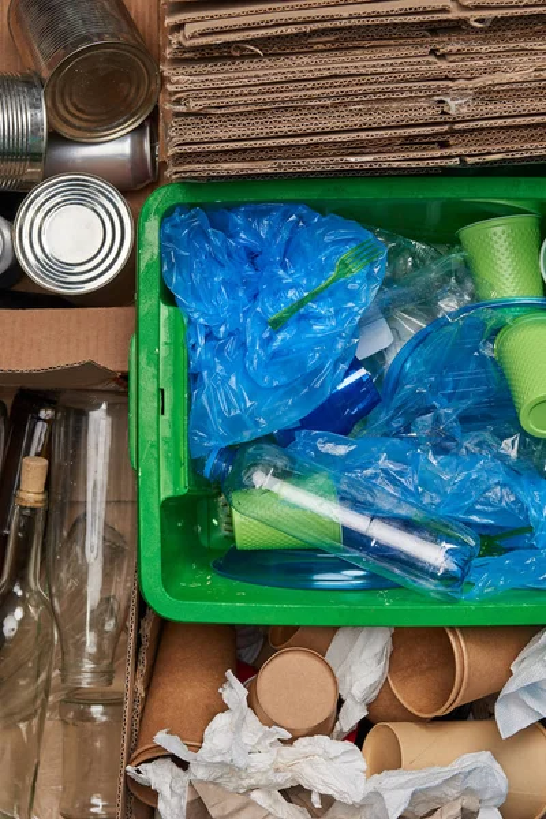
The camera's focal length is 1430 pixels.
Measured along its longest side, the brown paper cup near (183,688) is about 12.0 cm.
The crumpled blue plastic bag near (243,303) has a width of 15.3 cm.
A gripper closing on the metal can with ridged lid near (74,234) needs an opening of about 7.8 cm.
